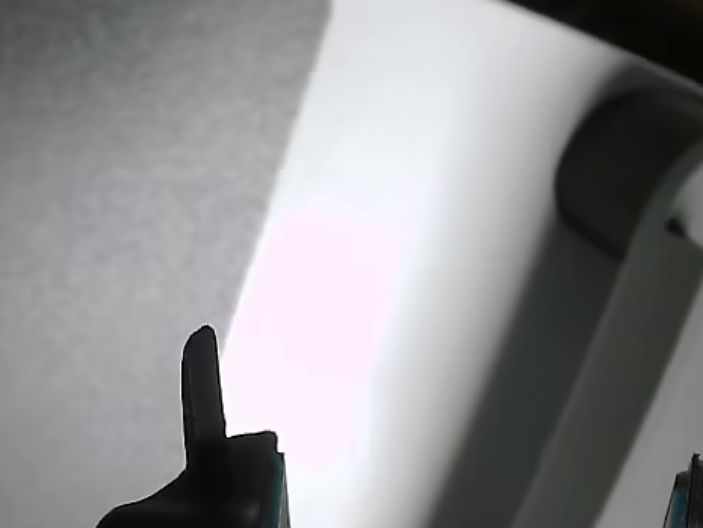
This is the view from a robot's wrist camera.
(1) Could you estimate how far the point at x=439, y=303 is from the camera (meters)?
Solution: 0.290 meters
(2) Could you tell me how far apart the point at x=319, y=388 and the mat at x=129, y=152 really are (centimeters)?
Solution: 8.7 centimeters
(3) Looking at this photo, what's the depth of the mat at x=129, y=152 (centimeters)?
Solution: 24.3 centimeters
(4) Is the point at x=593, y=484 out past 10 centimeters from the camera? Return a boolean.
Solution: true
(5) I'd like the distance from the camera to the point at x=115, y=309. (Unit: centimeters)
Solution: 25.6 centimeters
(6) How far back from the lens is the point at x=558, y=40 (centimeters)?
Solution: 27.1 centimeters
